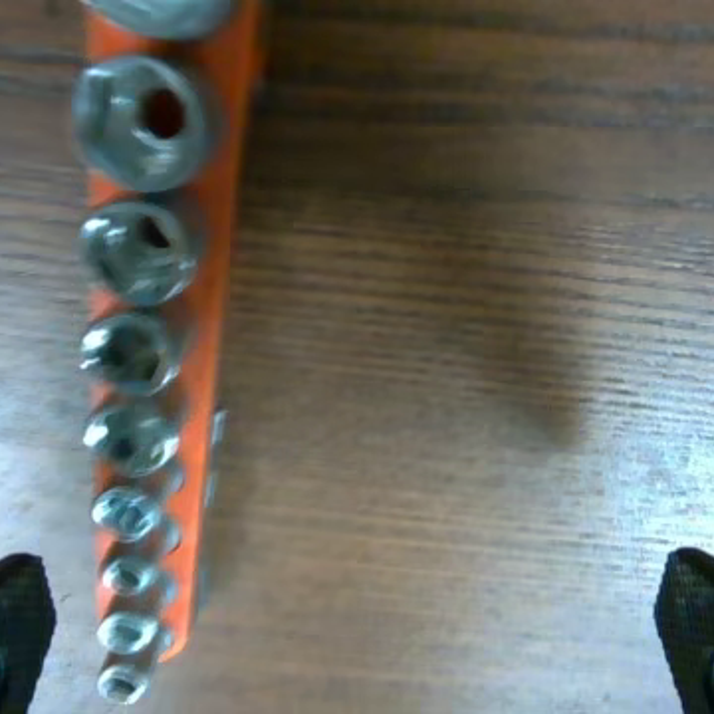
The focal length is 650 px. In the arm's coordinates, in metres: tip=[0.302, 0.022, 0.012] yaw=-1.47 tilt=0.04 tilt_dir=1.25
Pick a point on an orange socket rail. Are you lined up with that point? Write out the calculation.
Orange socket rail: pixel (227, 56)
Going straight down, the gripper lands at: (359, 496)
Offset right in the picture ≈ -0.014 m
Offset up in the picture ≈ 0.071 m
Picture right, in the arm's axes = (cos(yaw), sin(yaw)) = (cos(-1.47), sin(-1.47)) = (0.101, -0.995)
Picture up, in the arm's axes = (-sin(yaw), cos(yaw)) = (0.995, 0.101)
Move = offset right × picture right + offset up × picture up = -0.014 × (0.101, -0.995) + 0.071 × (0.995, 0.101) = (0.069, 0.021) m
Target = tip + move = (0.302, 0.022) + (0.069, 0.021) = (0.371, 0.043) m
Length of the move = √(0.069² + 0.021²) = 0.072 m
Lined up (within 0.02 m)? 0.072 ≥ 0.02, so no
